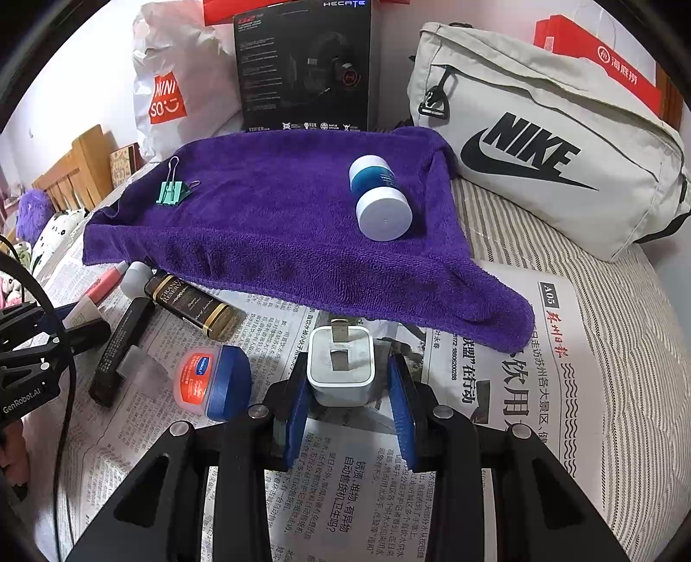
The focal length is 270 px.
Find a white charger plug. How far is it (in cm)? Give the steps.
Position in the image: (341, 350)
Edge pixels: (307, 363), (374, 363)
Size in the image = 374 - 307 = 67 px
Actual size ≈ 2.7 cm
Distance = focal length × actual size / size in the image = 270 × 2.7 / 67 = 10.9 cm
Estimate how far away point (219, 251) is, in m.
0.139
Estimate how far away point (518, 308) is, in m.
0.117
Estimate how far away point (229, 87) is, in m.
0.298
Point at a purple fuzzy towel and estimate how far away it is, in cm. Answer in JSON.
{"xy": [270, 221], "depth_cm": 19.8}
